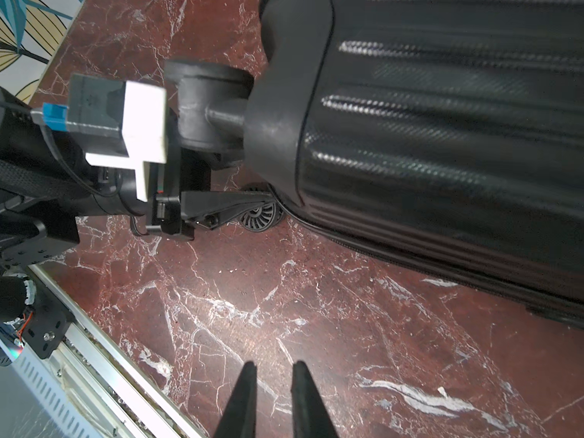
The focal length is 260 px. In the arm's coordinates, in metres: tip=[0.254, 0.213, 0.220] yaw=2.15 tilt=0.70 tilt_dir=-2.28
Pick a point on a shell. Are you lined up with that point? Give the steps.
Shell: at (469, 140)
Spot straight below the gripper: (316, 314)
Gap right in the image: about 0.066 m
Gap up in the image: about 0.074 m
Image right, in the arm's axes = (cos(yaw), sin(yaw)) = (cos(2.15), sin(2.15)) = (-0.547, 0.837)
Image up, in the arm's axes = (-sin(yaw), cos(yaw)) = (-0.837, -0.547)
Move = gap right * image right + gap up * image up = 0.066 * (-0.547, 0.837) + 0.074 * (-0.837, -0.547) = (-0.098, 0.015) m
Goal = tip + move = (0.254, 0.213) + (-0.098, 0.015) = (0.156, 0.228) m
Distance to move = sqrt((-0.098)^2 + 0.015^2) = 0.099 m
Lined up (within 0.02 m)? 0.099 >= 0.02, so no
